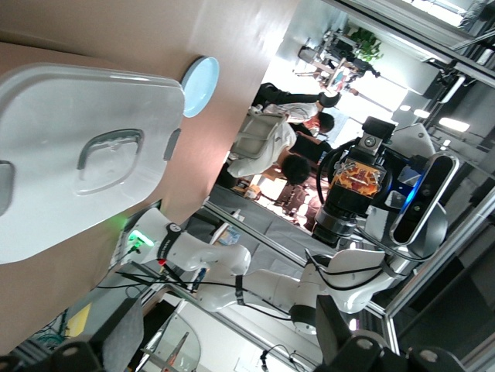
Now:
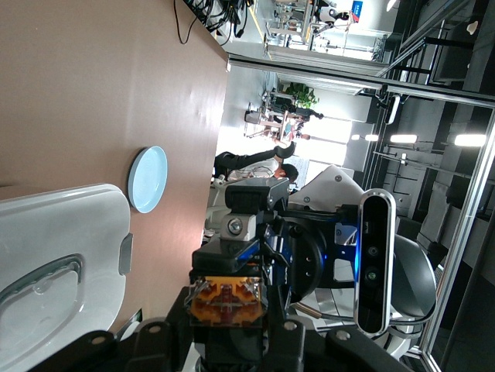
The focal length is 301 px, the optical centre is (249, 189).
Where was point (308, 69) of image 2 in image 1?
[382, 20]
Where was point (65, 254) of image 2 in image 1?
[133, 127]
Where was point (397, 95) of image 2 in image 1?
[463, 76]
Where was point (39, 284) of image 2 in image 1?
[113, 143]
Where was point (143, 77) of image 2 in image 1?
out of view
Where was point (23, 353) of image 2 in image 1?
[93, 188]
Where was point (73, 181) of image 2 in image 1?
[139, 69]
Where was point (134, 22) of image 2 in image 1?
out of view
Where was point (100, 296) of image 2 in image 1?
[146, 170]
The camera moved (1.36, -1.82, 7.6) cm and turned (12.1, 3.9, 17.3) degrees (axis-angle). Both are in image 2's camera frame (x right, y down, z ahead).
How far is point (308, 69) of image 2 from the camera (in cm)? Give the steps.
Same point in image 1: (382, 20)
Lens distortion: small
Corrected for the turn = (382, 20) rotated by (-12.1, -3.9, -17.3) degrees = (307, 73)
Shift in y = 73 - 69 = 4 px, too small to triangulate
Depth by eye ≈ 132.2 cm
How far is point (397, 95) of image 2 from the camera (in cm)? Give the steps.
Same point in image 1: (463, 76)
Lens distortion: small
Corrected for the turn = (463, 76) rotated by (-12.1, -3.9, -17.3) degrees = (391, 98)
Shift in x = 391 - 397 = -6 px, too small to triangulate
Depth by eye ≈ 122.8 cm
